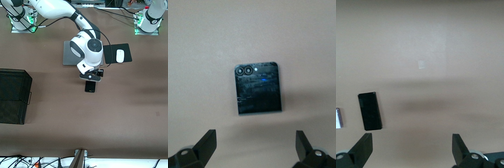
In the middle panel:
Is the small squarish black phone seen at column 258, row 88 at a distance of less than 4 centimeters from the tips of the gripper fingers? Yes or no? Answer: No.
